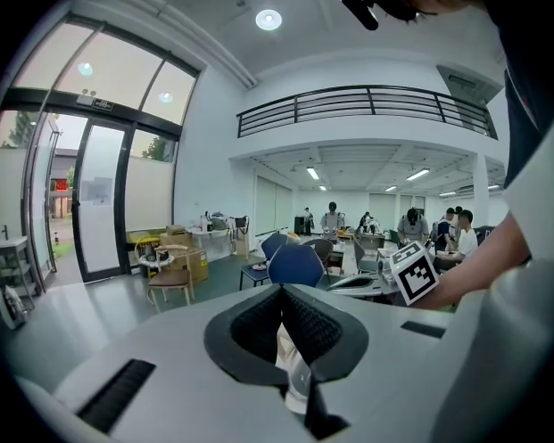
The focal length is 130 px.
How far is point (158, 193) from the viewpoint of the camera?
7.332 feet

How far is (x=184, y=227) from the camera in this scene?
232.2 cm

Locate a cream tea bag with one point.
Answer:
(288,359)

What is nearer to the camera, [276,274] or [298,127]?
[276,274]

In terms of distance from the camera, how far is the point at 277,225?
6937 mm

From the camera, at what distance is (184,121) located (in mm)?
2328

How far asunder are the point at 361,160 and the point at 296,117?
2414 mm

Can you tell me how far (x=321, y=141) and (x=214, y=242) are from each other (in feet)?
10.895

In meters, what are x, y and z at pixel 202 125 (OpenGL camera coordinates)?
(-1.808, 2.291, -2.581)

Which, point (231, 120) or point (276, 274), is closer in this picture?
point (276, 274)

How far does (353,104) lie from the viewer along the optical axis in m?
2.189

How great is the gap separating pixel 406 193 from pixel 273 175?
6857 mm

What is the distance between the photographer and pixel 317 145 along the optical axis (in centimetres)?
268.2

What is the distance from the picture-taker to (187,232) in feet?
7.557

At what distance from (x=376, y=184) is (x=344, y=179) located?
5.583ft

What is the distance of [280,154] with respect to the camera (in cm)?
394.6

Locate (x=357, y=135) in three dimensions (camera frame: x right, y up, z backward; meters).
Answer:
(1.545, 1.663, -2.100)
